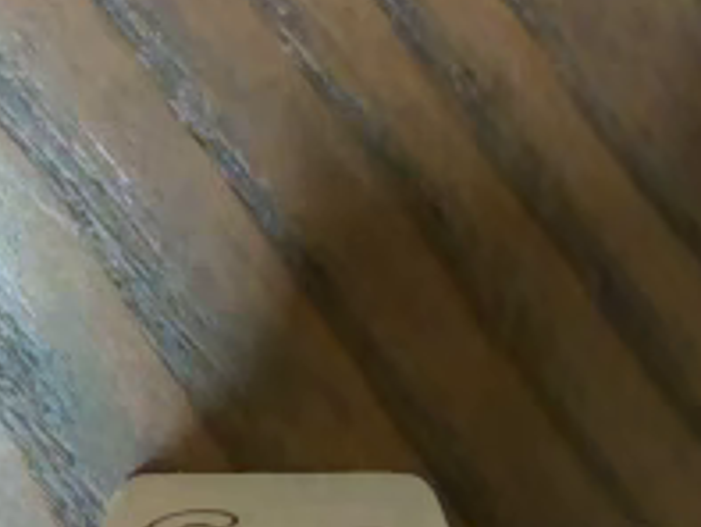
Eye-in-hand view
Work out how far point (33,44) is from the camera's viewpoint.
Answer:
3.8 inches.
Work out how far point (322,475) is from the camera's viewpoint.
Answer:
4.2 inches.
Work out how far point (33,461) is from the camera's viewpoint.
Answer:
4.1 inches.
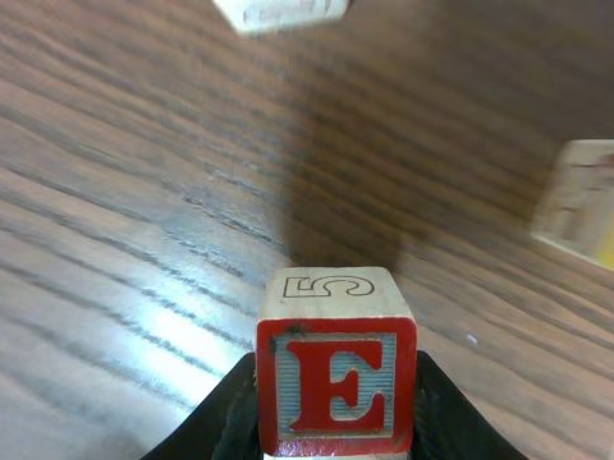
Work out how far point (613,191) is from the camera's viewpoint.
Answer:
3.6 inches.
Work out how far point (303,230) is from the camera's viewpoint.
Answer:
4.8 inches.
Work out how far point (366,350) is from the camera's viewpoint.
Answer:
3.0 inches.
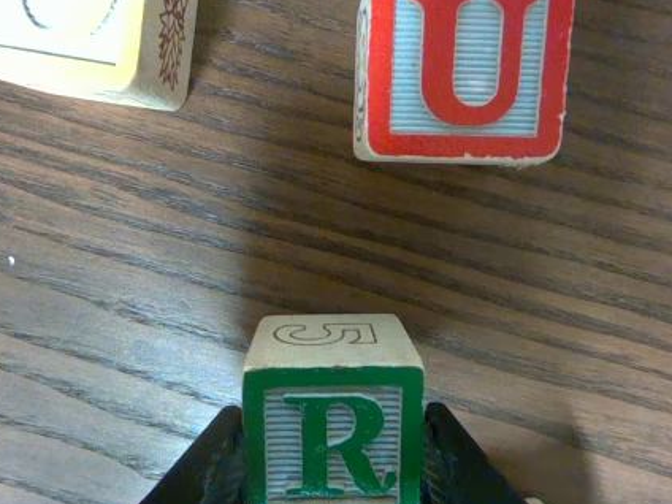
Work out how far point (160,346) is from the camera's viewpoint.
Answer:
4.4 inches.
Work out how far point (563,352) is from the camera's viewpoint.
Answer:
4.6 inches.
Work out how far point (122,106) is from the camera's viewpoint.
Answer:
4.1 inches.
